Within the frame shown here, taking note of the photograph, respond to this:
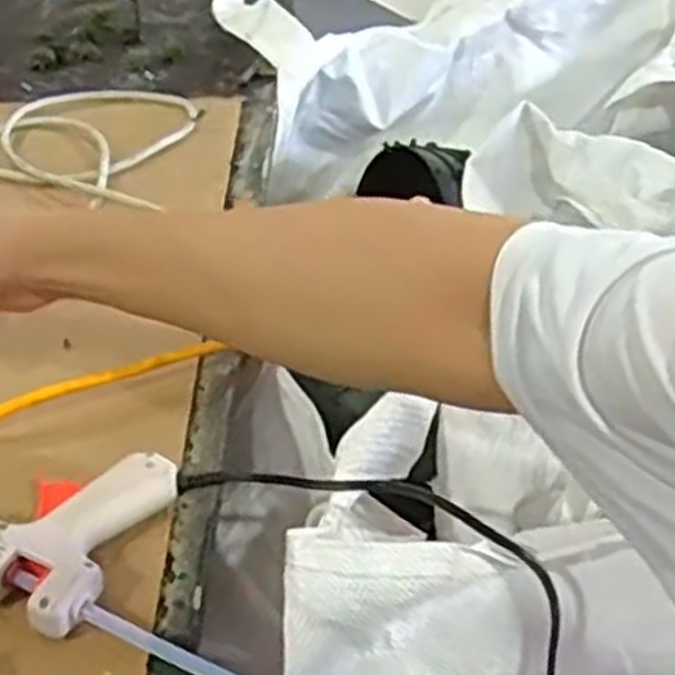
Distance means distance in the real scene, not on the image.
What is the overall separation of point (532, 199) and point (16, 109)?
0.513m

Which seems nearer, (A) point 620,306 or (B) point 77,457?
(A) point 620,306

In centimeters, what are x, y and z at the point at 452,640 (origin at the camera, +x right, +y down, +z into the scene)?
(5.1, 13.5, 45.4)

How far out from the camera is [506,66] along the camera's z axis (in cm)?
131.6

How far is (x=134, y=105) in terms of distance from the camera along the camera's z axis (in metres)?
0.980

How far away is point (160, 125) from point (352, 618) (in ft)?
2.084

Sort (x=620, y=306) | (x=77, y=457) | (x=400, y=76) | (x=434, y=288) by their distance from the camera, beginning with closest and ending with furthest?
(x=620, y=306)
(x=434, y=288)
(x=77, y=457)
(x=400, y=76)

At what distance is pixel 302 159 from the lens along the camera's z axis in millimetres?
1265

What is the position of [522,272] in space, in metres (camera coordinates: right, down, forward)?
(0.069, -0.025, 0.375)

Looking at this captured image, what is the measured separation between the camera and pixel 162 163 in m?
0.884

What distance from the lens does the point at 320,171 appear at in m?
1.282

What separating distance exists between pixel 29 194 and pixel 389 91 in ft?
1.758

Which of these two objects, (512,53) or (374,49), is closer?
(374,49)

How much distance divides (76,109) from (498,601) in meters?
0.695

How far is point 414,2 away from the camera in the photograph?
131.8cm

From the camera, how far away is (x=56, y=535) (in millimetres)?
482

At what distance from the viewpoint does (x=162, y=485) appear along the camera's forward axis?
1.706 feet

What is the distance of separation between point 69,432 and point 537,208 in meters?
0.549

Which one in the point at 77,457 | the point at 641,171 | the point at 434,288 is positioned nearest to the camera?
the point at 434,288

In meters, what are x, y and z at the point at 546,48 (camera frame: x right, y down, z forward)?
(0.279, -0.386, 1.318)

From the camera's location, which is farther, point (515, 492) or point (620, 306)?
point (515, 492)

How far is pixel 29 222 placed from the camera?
49.4cm

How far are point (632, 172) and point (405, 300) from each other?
595 millimetres
